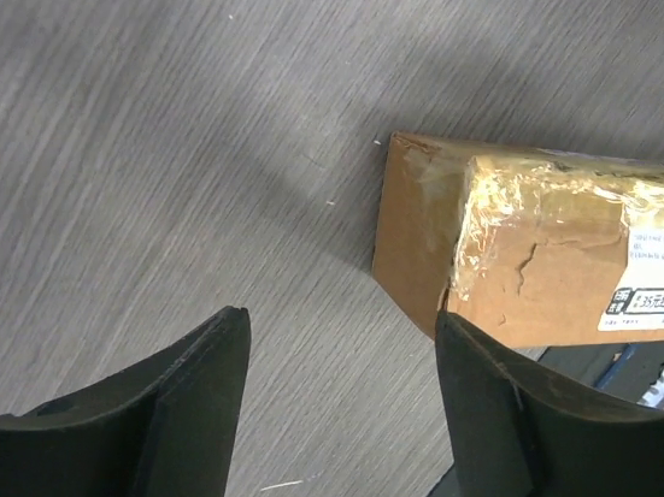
Operator: depth from camera for the spot at (398, 451)
[centimeters]
Robot: around 28.6 cm
Operator: The spot at (172, 372) or the spot at (628, 386): which one is farther away from the camera?
Robot: the spot at (628, 386)
Operator: What's the range from the camera to the spot at (404, 358)? [centimeters]
Robot: around 26.2 cm
